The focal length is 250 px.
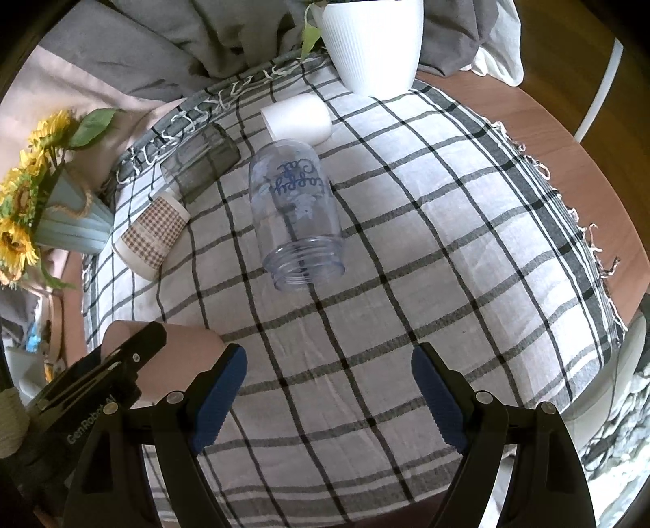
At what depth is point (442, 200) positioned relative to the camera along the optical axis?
21.3 cm

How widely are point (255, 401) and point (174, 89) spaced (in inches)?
21.55

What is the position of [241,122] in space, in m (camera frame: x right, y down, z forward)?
(-0.133, -0.241, 0.313)

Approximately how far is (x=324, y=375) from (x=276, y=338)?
0.168ft

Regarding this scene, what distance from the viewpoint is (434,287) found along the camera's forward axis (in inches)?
7.60

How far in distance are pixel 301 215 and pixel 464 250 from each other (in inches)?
5.59

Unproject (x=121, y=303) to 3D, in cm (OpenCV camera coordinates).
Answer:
(-29.7, 3.4, 26.7)

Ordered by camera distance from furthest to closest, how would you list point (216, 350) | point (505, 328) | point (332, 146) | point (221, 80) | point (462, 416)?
1. point (221, 80)
2. point (332, 146)
3. point (216, 350)
4. point (505, 328)
5. point (462, 416)

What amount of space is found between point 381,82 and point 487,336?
321 mm

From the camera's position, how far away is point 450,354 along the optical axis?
0.576 ft

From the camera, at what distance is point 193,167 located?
24.6cm

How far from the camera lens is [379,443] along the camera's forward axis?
6.54 inches

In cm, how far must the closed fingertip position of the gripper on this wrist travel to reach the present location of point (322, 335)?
7.3

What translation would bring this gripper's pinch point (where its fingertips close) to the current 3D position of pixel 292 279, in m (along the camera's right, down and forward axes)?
(-0.028, -0.037, 0.059)

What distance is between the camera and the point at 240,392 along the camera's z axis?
0.658 ft

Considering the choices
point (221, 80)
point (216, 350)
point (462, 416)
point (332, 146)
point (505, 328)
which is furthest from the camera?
point (221, 80)

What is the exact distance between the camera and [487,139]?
0.219 metres

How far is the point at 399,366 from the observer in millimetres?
182

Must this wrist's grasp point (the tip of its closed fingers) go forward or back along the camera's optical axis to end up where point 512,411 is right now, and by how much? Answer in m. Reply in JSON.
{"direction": "back", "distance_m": 0.069}

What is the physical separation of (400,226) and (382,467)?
0.209 meters

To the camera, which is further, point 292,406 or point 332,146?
point 332,146

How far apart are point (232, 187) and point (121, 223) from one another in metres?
0.254

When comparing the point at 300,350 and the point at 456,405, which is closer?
the point at 456,405

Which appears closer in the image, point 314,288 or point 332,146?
point 314,288

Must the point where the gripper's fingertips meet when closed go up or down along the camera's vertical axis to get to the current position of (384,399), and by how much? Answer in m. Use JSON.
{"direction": "down", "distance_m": 0.057}

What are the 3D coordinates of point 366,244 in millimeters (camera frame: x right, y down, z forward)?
(33, -30, 216)

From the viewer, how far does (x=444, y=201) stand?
0.212 metres
